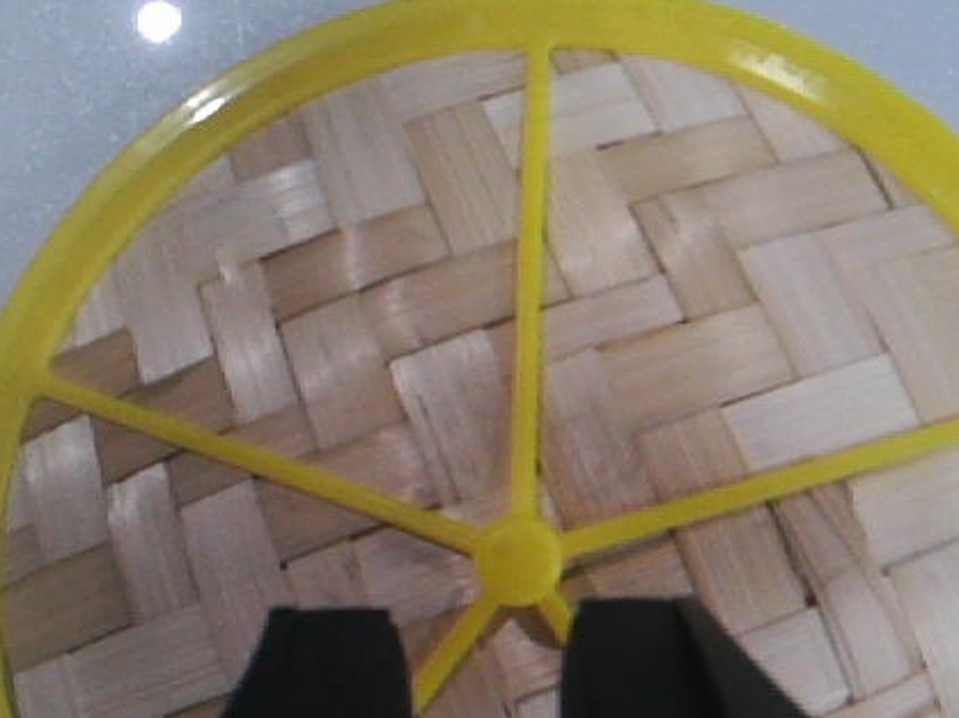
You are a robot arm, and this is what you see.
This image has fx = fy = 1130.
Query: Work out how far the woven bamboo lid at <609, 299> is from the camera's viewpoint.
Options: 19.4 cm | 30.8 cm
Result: 19.4 cm
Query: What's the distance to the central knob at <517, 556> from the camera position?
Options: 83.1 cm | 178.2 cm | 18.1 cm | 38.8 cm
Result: 18.1 cm
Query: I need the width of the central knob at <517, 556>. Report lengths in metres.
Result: 0.014 m
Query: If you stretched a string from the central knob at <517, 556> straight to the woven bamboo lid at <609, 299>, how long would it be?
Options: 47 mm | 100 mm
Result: 47 mm
